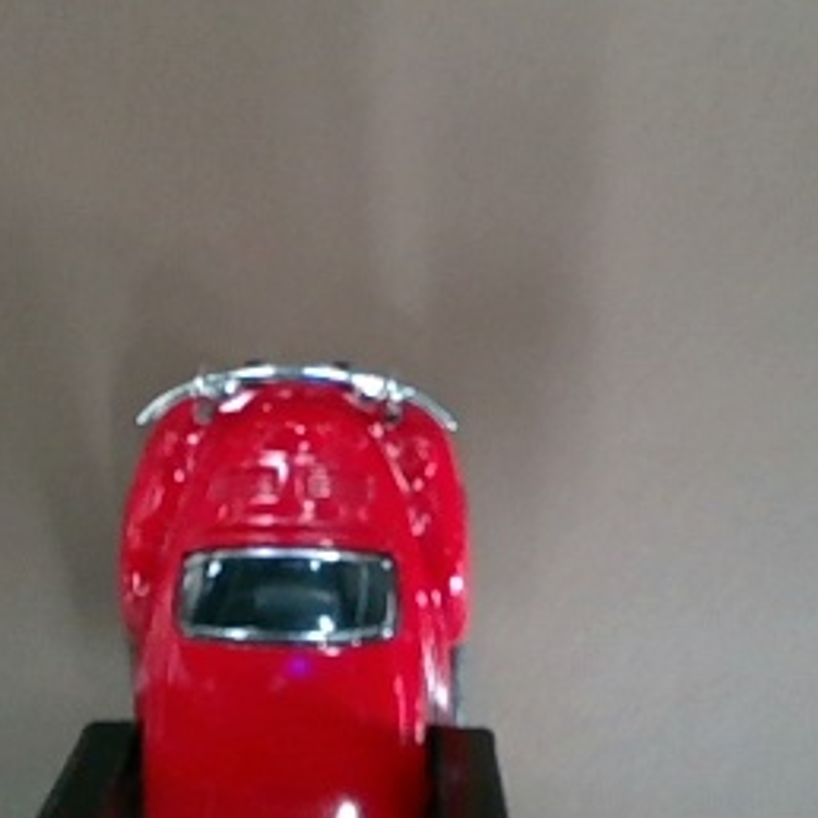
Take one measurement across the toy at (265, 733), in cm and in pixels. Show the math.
True size ≈ 3.3 cm
Edges: (141, 733), (426, 733)
Size in the image = 426 - 141 = 285 px
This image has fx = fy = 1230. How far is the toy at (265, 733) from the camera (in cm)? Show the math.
Distance = focal length * true size / size in the image = 1230 * 3.3 / 285 = 14.2 cm
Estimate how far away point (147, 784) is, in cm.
14.4
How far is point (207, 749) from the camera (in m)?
0.139
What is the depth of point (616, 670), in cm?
18.5
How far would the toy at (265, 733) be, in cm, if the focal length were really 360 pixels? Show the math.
Distance = focal length * true size / size in the image = 360 * 3.3 / 285 = 4.2 cm
